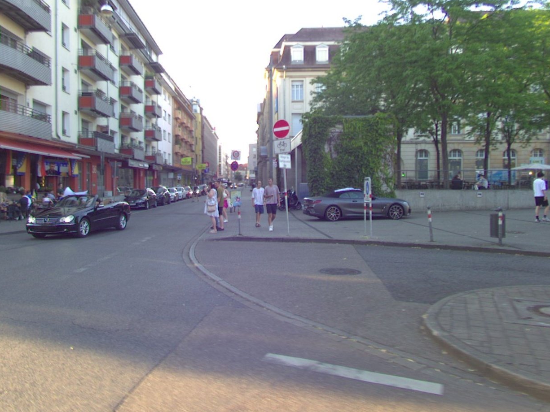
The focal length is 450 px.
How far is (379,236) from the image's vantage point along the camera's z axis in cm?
1420

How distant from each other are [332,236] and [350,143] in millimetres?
10237

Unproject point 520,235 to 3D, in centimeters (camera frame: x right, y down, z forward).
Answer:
(726, 83, 1429)

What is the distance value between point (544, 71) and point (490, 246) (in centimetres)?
1699

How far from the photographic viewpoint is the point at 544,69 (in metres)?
24.4

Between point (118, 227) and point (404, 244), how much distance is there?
9.75 metres

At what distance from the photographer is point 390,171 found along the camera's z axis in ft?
77.8

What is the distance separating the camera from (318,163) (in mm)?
23423

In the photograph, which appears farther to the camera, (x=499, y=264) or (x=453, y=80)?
(x=453, y=80)

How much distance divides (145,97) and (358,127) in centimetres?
3424

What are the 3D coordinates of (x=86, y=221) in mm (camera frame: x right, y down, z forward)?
(-5869, 475, 13516)

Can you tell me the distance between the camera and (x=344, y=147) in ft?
76.8

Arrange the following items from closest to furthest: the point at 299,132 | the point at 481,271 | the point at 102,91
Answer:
the point at 481,271 < the point at 102,91 < the point at 299,132

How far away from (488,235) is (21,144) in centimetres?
2096

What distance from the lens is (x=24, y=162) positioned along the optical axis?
72.5ft

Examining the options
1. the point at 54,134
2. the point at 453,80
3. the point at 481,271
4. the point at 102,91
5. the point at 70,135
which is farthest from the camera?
the point at 102,91

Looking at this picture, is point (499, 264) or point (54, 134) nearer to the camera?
point (499, 264)

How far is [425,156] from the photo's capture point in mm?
63807

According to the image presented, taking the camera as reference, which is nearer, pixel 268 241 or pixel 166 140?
pixel 268 241

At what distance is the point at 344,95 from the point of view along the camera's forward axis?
3801 centimetres

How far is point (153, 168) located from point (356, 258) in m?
42.6

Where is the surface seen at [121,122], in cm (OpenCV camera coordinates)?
(-1412, -742, 3955)

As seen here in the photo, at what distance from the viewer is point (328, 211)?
19.7m
